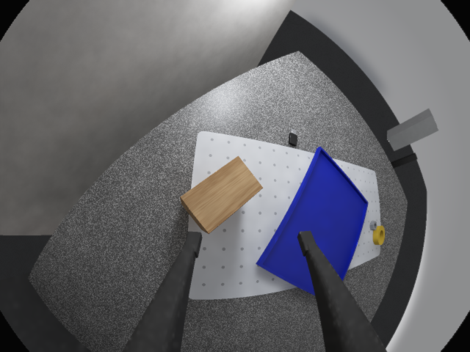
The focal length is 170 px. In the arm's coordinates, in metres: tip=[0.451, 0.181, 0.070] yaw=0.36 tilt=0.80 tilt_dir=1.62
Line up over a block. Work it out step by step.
Block: pixel (220, 194)
Going straight down, the gripper lands at: (214, 227)
Offset right in the picture ≈ -0.008 m (measured in the arm's xy plane; from this camera angle, the point appears right of the landing spot)
Offset up in the picture ≈ 0.041 m
Picture right, in the arm's axes = (cos(yaw), sin(yaw)) = (cos(0.36), sin(0.36)) = (0.936, 0.352)
Picture up, in the arm's axes = (-sin(yaw), cos(yaw)) = (-0.352, 0.936)
Move = offset right × picture right + offset up × picture up = -0.008 × (0.936, 0.352) + 0.041 × (-0.352, 0.936) = (-0.022, 0.036) m
New position = tip + move = (0.451, 0.181) + (-0.022, 0.036) = (0.429, 0.217) m
Length of the move = √((-0.022)² + 0.036²) = 0.042 m
Lined up before the move (within 0.02 m)? 0.042 ≥ 0.02, so no
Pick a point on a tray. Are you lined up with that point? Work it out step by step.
Tray: pixel (320, 214)
Going straight down, the gripper lands at: (214, 227)
Offset right in the picture ≈ 0.218 m
Offset up in the picture ≈ 0.020 m
Picture right, in the arm's axes = (cos(yaw), sin(yaw)) = (cos(0.36), sin(0.36)) = (0.936, 0.352)
Picture up, in the arm's axes = (-sin(yaw), cos(yaw)) = (-0.352, 0.936)
Move = offset right × picture right + offset up × picture up = 0.218 × (0.936, 0.352) + 0.020 × (-0.352, 0.936) = (0.197, 0.095) m
New position = tip + move = (0.451, 0.181) + (0.197, 0.095) = (0.648, 0.276) m
Length of the move = √(0.197² + 0.095²) = 0.219 m
Lined up (within 0.02 m)? 0.219 ≥ 0.02, so no
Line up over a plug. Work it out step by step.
Plug: pixel (293, 138)
Going straight down, the gripper lands at: (214, 227)
Offset right in the picture ≈ 0.158 m
Offset up in the picture ≈ 0.180 m
Picture right, in the arm's axes = (cos(yaw), sin(yaw)) = (cos(0.36), sin(0.36)) = (0.936, 0.352)
Picture up, in the arm's axes = (-sin(yaw), cos(yaw)) = (-0.352, 0.936)
Move = offset right × picture right + offset up × picture up = 0.158 × (0.936, 0.352) + 0.180 × (-0.352, 0.936) = (0.085, 0.224) m
New position = tip + move = (0.451, 0.181) + (0.085, 0.224) = (0.536, 0.405) m
Length of the move = √(0.085² + 0.224²) = 0.240 m
Lined up before the move (within 0.02 m)? 0.240 ≥ 0.02, so no
